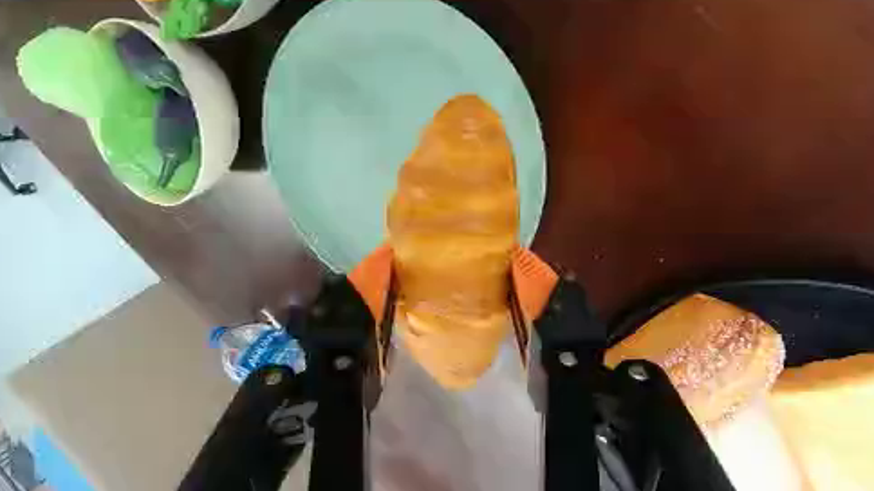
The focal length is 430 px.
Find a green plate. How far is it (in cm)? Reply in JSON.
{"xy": [363, 71], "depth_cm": 33.7}
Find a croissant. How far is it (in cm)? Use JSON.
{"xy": [452, 219], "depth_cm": 16.3}
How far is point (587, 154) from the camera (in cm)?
29.1
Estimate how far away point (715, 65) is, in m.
0.244
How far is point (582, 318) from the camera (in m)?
0.138
